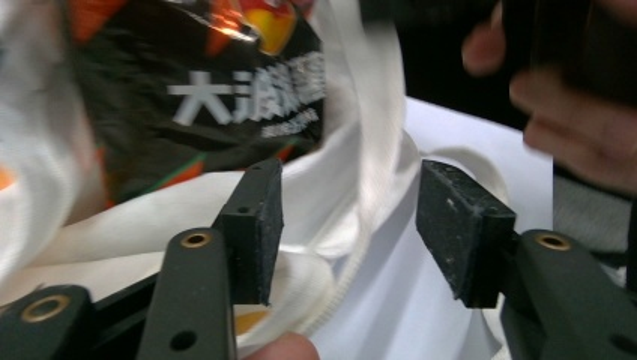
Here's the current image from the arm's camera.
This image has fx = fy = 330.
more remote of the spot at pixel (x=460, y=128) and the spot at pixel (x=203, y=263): the spot at pixel (x=460, y=128)
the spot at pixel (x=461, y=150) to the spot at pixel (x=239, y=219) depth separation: 22.5 centimeters
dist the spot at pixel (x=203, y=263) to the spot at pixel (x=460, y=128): 32.1 centimeters
